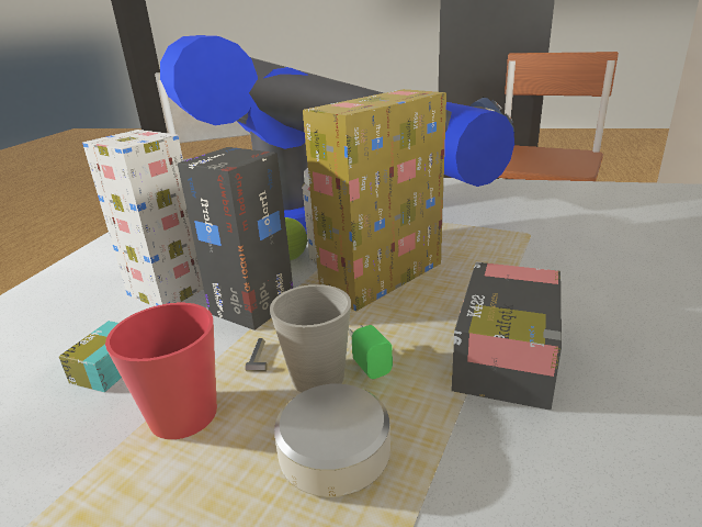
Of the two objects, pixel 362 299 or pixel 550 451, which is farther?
pixel 362 299

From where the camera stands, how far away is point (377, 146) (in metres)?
0.51

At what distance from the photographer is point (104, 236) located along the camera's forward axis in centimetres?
80.6

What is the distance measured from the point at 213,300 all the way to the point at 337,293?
0.584ft

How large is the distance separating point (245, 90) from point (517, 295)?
43.7cm

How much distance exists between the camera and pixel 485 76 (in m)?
2.40

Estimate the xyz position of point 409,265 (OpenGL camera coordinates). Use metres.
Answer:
(0.071, -0.002, -0.607)

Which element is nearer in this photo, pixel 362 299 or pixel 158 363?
pixel 158 363

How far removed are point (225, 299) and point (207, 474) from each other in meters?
0.21

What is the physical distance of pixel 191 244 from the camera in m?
0.60

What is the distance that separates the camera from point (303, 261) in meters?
0.69

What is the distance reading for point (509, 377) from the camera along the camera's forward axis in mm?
410

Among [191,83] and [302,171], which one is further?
[302,171]

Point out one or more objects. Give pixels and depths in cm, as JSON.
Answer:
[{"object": "plug", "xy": [372, 351], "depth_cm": 44.2}, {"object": "can", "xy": [332, 439], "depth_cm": 34.9}, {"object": "box", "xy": [509, 335], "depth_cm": 39.7}]

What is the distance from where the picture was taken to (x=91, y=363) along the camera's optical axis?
1.470 feet

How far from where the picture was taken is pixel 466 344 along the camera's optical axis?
41.0cm

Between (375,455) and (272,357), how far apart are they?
183mm

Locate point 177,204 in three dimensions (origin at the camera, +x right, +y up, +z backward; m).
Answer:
(-0.198, 0.067, -0.569)
